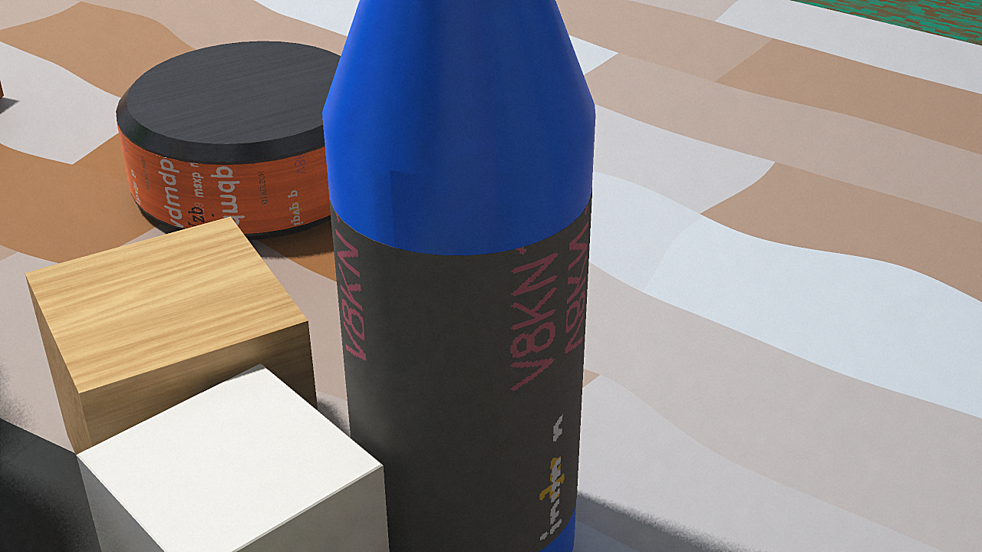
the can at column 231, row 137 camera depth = 38.0 centimeters
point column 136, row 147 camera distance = 38.7 centimeters
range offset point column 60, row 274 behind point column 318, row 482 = 4.8 centimeters
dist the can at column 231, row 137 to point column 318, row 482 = 16.8 centimeters
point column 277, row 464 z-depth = 24.6 centimeters
